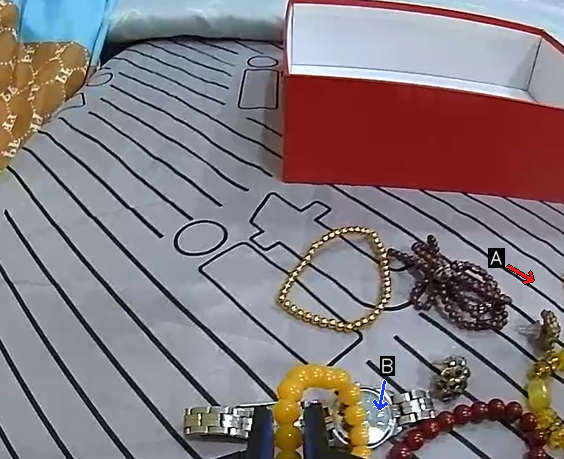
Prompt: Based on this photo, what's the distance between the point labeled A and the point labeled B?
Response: 11.5 cm

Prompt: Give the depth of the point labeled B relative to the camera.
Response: 16.2 cm

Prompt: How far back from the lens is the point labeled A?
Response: 21.8 cm

